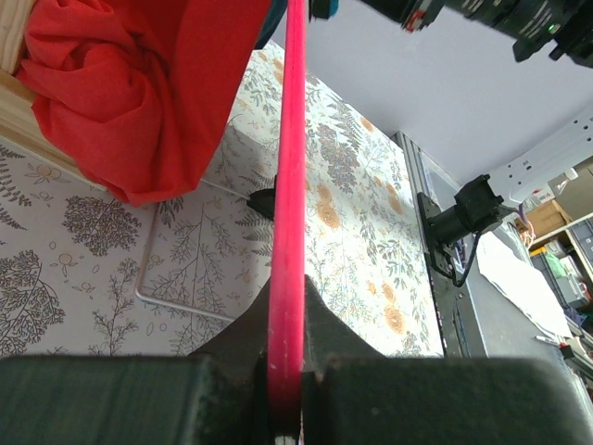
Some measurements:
The distance from the camera to the point at (524,147) exceeds that to the point at (357,232) by 15.8 inches.
The distance from the camera to the point at (316,121) exceeds that to the point at (194,207) by 11.6 inches.
The distance from the camera to the point at (167,180) exceeds that to the point at (83,44) by 2.2 inches.
As far as I can tell, the point at (29,110) is 11.6 inches from the camera.
The direct distance between the point at (524,147) and the point at (83,44) works out to 40.7 inches.
